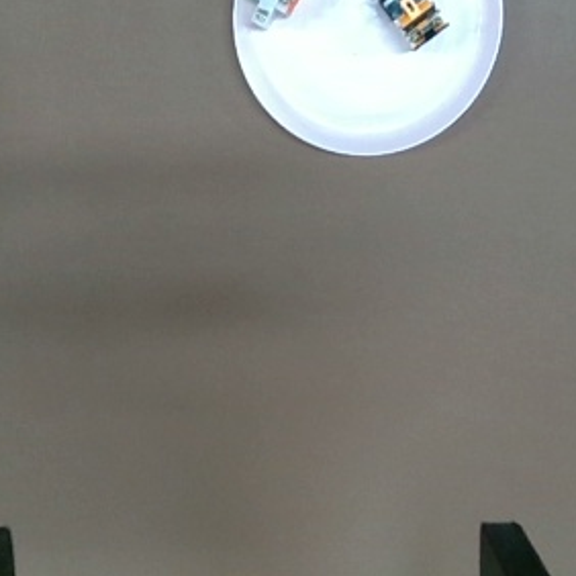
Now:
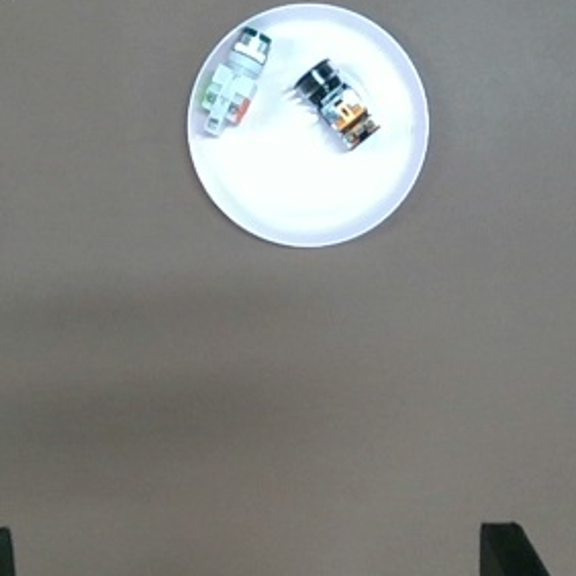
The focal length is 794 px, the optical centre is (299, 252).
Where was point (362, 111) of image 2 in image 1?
[429, 6]
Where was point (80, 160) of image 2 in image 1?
[114, 50]
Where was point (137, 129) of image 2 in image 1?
[177, 18]
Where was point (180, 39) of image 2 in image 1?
out of view
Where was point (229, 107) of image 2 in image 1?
out of view
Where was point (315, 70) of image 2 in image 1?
out of view
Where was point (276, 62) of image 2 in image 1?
out of view
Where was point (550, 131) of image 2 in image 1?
out of view
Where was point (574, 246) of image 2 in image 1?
out of view
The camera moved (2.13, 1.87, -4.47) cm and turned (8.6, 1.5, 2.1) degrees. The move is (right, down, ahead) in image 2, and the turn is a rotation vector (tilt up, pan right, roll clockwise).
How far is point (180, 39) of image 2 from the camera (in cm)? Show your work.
Match in image 1: out of view, so can't triangulate
Depth by eye ≈ 61.7 cm
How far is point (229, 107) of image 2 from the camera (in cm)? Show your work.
Match in image 1: out of view, so can't triangulate
Depth by eye ≈ 58.6 cm
